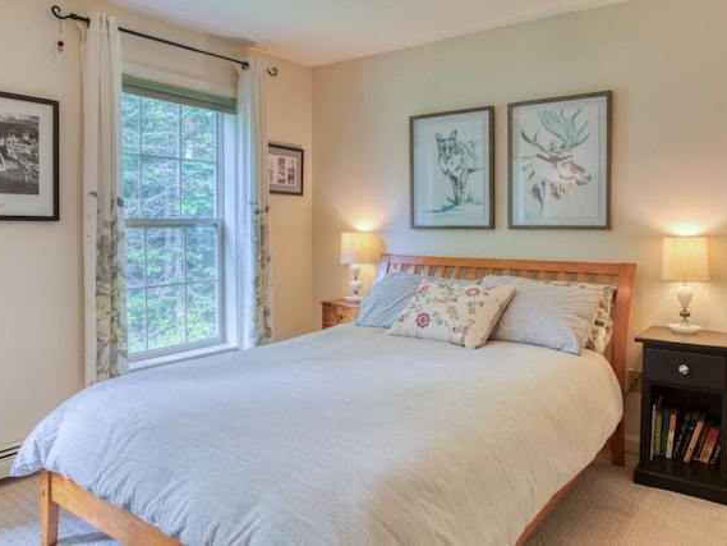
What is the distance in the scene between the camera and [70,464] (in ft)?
6.43

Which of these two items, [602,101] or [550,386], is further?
[602,101]

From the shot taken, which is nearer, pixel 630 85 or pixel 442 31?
pixel 630 85

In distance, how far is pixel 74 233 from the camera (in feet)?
10.2

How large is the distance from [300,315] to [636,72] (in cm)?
288

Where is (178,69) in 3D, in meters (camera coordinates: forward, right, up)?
(3.59, -1.16, 1.28)

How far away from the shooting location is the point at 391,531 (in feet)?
4.36

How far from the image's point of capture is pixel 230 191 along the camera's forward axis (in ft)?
12.9

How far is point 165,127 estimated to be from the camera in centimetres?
361

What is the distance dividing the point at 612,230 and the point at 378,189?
5.50ft

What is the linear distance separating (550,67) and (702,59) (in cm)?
80

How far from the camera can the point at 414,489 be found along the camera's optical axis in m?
1.44

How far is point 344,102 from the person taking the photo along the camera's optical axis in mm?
4355

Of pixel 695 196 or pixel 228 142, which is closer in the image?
pixel 695 196

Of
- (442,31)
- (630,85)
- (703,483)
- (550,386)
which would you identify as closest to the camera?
(550,386)

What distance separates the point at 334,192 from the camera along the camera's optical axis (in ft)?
14.6

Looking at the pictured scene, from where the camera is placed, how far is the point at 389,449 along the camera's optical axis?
1.56 metres

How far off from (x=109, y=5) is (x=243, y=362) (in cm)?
221

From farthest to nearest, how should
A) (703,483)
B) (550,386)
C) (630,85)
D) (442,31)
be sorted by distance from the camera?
(442,31) > (630,85) > (703,483) > (550,386)

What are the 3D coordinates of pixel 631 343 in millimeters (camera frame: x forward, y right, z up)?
(3162, 1503, -394)

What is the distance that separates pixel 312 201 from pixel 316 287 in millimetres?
691

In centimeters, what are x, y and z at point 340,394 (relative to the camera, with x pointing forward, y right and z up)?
(203, -8, -43)

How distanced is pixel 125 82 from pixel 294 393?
228 centimetres
